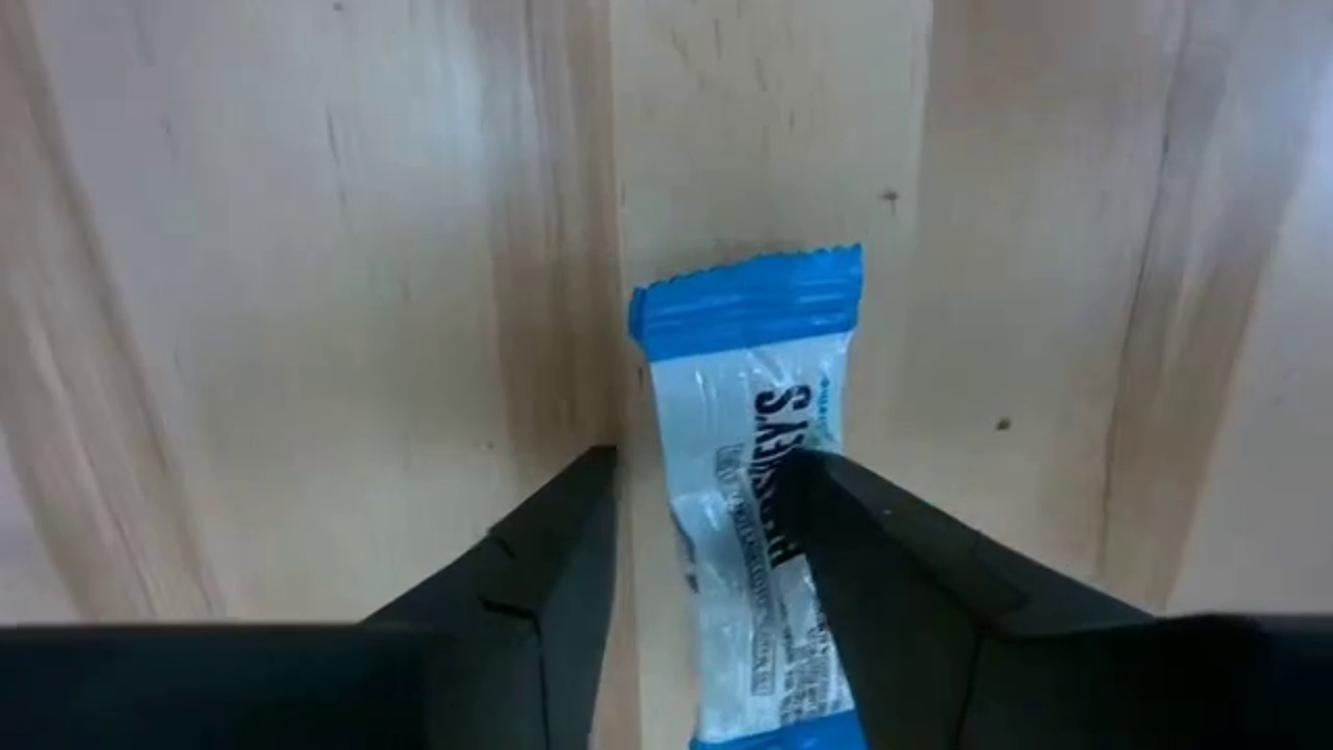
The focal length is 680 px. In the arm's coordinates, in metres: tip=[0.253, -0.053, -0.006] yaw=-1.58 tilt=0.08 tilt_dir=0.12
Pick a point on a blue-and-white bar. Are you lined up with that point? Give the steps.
Blue-and-white bar: pixel (748, 544)
Spot straight below the gripper: (728, 488)
Gap right in the image ~ 0.002 m
Gap up in the image ~ -0.004 m
Image right, in the arm's axes = (cos(yaw), sin(yaw)) = (cos(-1.58), sin(-1.58)) = (-0.009, -1.000)
Image up, in the arm's axes = (-sin(yaw), cos(yaw)) = (1.000, -0.009)
Move = gap right * image right + gap up * image up = 0.002 * (-0.009, -1.000) + (-0.004) * (1.000, -0.009) = (-0.004, -0.002) m
Target = tip + move = (0.253, -0.053) + (-0.004, -0.002) = (0.249, -0.055) m
Distance to move = sqrt((-0.004)**2 + (-0.002)**2) = 0.004 m
Lined up (within 0.02 m)? 0.004 < 0.02, so yes
